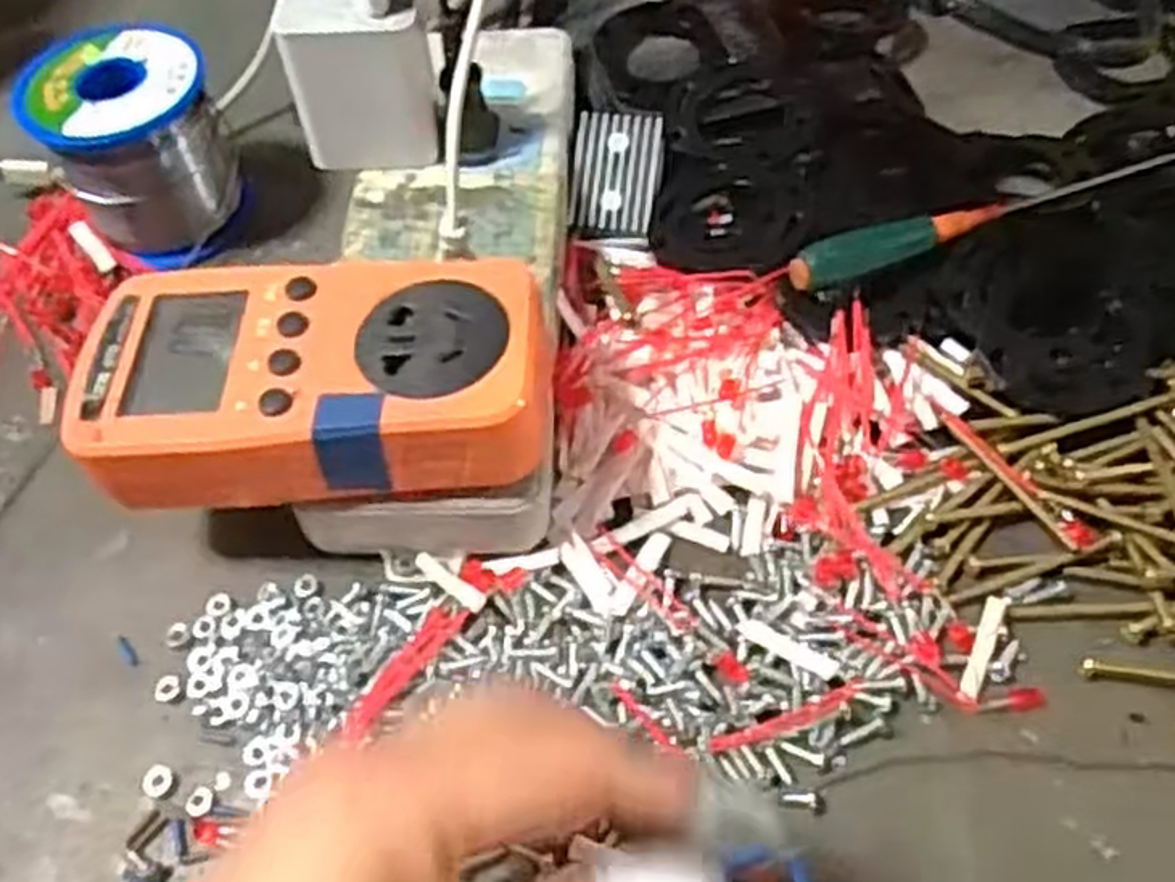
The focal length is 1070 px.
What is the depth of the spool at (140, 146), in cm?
40.6
